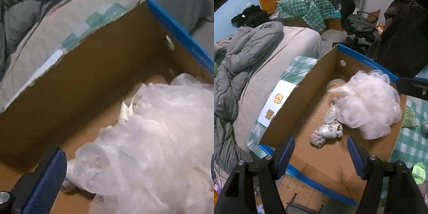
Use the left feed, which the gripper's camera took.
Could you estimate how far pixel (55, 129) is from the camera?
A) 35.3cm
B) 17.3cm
A
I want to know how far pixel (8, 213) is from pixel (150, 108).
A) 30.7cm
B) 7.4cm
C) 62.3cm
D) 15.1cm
D
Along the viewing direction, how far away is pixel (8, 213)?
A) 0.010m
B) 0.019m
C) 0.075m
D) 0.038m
C
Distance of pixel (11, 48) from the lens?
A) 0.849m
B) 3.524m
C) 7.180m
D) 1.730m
A
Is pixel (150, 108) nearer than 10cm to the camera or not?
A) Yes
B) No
B
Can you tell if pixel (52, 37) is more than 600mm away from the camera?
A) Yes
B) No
A
